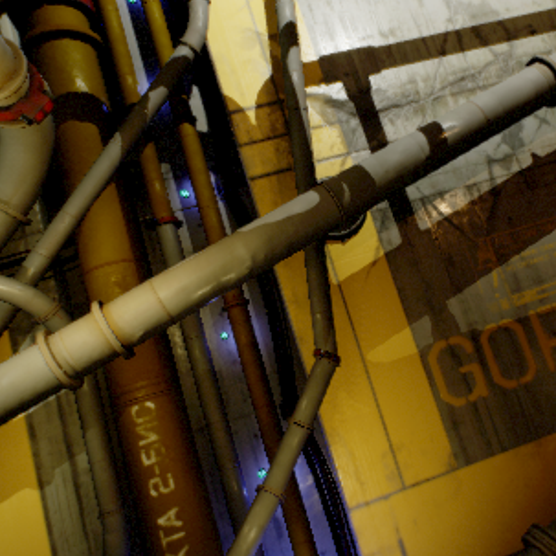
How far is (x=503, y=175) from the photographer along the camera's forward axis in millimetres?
7304

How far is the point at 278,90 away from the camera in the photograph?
7.66m

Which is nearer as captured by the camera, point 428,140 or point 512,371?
point 428,140

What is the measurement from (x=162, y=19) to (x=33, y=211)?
9.91ft

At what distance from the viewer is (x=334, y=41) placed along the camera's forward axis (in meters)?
7.80

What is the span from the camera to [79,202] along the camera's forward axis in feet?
22.9

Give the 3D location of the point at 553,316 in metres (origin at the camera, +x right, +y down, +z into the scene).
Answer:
(3.45, 0.48, 6.88)

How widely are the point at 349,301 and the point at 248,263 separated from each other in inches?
63.8

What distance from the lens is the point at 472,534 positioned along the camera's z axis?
21.0ft

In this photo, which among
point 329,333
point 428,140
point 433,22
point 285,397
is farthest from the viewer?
point 433,22

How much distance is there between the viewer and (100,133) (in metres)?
7.40

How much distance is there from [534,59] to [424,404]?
4.27m

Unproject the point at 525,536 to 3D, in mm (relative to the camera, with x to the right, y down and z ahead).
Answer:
(2456, 2536, 5549)

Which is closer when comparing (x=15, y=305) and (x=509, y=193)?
(x=15, y=305)

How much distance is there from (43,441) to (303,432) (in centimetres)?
277

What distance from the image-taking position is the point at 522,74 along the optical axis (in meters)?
6.35

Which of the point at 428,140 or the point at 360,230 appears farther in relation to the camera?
the point at 360,230

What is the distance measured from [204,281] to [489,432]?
3.68m

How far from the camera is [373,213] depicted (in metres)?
7.25

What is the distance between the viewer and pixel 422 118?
7517mm

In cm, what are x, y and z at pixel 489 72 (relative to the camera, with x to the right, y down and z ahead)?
(294, -285, 763)

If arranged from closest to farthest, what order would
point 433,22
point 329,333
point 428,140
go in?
point 428,140, point 329,333, point 433,22

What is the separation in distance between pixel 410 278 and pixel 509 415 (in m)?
2.00
